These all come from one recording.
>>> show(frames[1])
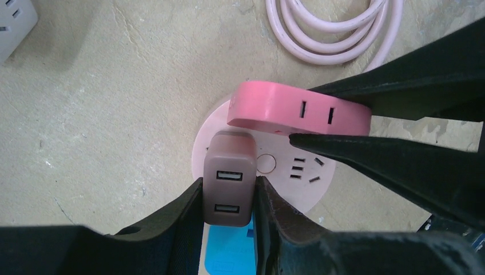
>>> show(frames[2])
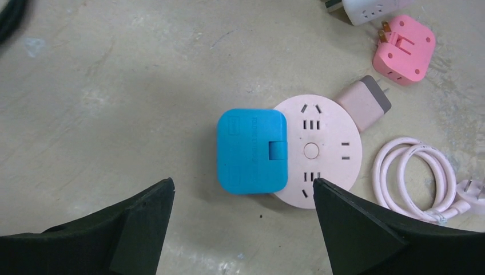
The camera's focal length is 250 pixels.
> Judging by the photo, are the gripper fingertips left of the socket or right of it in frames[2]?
left
